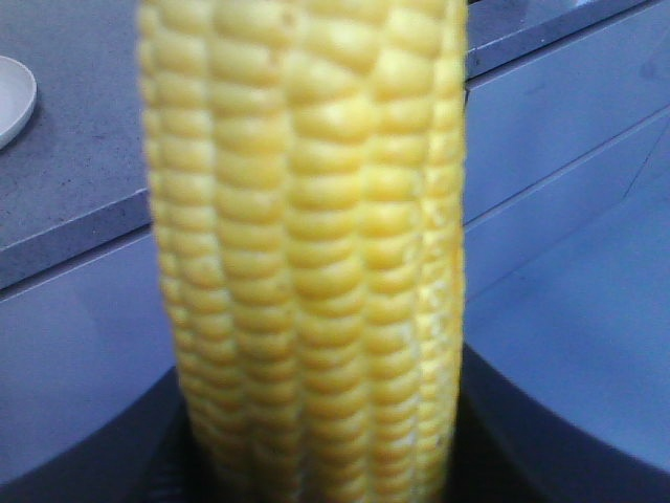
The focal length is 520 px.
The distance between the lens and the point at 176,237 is 6.9 cm.
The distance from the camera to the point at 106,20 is 66.2 cm.
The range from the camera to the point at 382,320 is 7.2 cm.
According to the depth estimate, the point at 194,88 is 6.3 cm from the camera.
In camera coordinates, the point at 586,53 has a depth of 82.2 cm.
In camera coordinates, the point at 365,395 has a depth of 7.4 cm.
